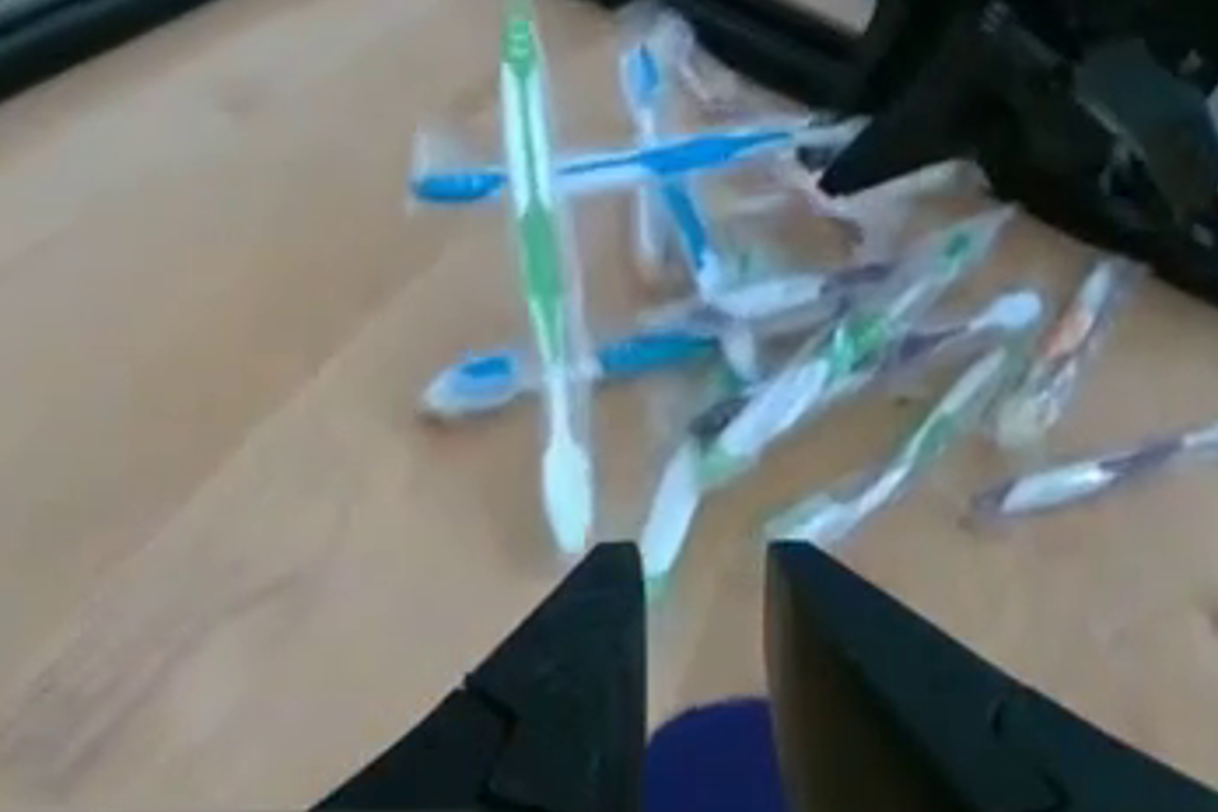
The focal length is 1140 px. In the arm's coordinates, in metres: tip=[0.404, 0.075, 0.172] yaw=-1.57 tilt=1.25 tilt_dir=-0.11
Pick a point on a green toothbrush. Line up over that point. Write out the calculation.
Green toothbrush: at (565, 421)
Spot straight below the gripper: below the image
Gap right in the image ≈ 0.026 m
Gap up in the image ≈ 0.189 m
Image right, in the arm's axes = (cos(yaw), sin(yaw)) = (cos(-1.57), sin(-1.57)) = (0.001, -1.000)
Image up, in the arm's axes = (-sin(yaw), cos(yaw)) = (1.000, 0.001)
Move = gap right × image right + gap up × image up = 0.026 × (0.001, -1.000) + 0.189 × (1.000, 0.001) = (0.189, -0.026) m
Target = tip + move = (0.404, 0.075) + (0.189, -0.026) = (0.593, 0.049) m
Length of the move = √(0.189² + (-0.026)²) = 0.191 m
Lined up to begin with (within 0.02 m)? 0.191 ≥ 0.02, so no
